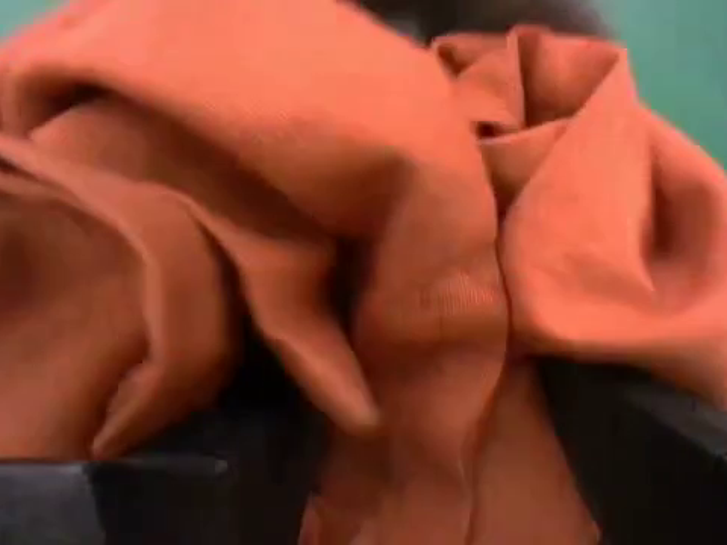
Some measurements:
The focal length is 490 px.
**Depth reading at the surface at x=273, y=206? A rough figure will do. Don't use digits.**
Eight centimetres

**Would the rust-orange towel located at x=429, y=377 be more than 12 centimetres from the camera in this shot? Reply YES or NO.**
NO

**What's the range from the camera to the surface at x=723, y=288? A rough figure will do. Don't use digits.**
Seven centimetres

**Report the depth value at the surface at x=629, y=521. A rough figure will do. Don't use digits.**
Seven centimetres

**Estimate, in the real 3D scene, the distance from the surface at x=691, y=417 to the rust-orange towel located at x=429, y=377. A rough figure will do. Don't use digits.**
Four centimetres

**Report the depth value at the surface at x=215, y=34. A rough figure will do. Don't use digits.**
Seven centimetres

**5.5 centimetres — is the surface at x=396, y=170 closer than that to the camera? Reply YES or NO.**
NO

**20 centimetres: is the surface at x=403, y=55 farther than that from the camera? Reply YES or NO.**
NO

